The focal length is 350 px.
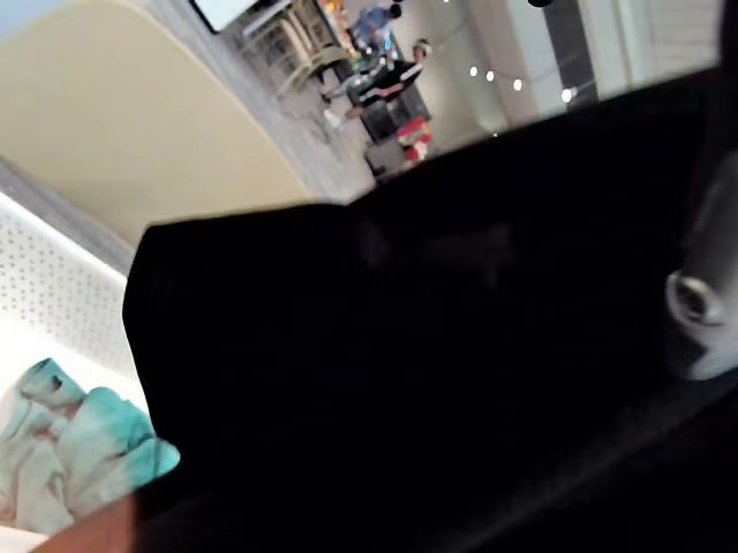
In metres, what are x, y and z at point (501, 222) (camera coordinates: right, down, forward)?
(0.033, -0.017, 0.094)

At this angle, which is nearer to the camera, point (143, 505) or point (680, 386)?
point (680, 386)

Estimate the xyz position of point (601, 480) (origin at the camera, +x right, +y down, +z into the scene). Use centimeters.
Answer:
(2.9, 2.6, 4.6)

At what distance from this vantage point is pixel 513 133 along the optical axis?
79 millimetres

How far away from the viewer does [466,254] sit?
0.312ft

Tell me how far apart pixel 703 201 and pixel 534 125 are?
4.1cm

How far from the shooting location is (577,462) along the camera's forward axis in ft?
0.16

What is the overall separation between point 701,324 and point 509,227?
5.4cm

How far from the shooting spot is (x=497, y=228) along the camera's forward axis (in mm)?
95

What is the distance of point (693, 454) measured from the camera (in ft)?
0.14

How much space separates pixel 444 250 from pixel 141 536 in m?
0.09

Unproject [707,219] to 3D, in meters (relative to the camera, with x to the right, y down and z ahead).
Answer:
(0.039, -0.008, 0.041)

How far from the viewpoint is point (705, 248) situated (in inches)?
1.62

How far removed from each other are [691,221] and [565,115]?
0.04 m

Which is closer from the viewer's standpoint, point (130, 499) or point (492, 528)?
point (492, 528)

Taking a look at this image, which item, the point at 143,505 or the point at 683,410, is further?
the point at 143,505

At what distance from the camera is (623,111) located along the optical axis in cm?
6.6

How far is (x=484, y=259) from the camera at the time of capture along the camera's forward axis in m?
0.09

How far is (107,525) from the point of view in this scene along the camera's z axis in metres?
0.07
